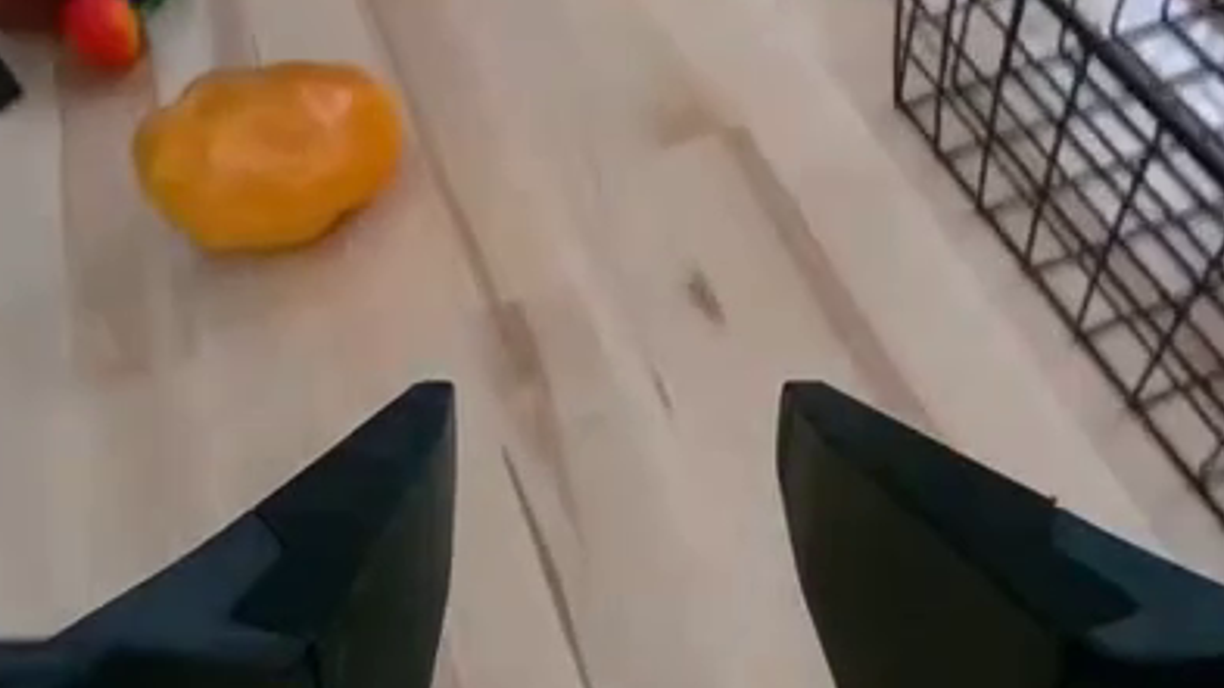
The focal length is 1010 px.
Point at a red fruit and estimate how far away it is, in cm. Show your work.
Location: (98, 20)
Edge pixels: (63, 28), (141, 28)
Apparent span = 141 - 63 = 78 px
Physical span ≈ 3.2 cm
Depth = focal length · physical span / apparent span = 1010 · 3.2 / 78 = 41.4 cm
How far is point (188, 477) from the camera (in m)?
0.323
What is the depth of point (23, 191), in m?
0.397
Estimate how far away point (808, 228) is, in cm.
37.0
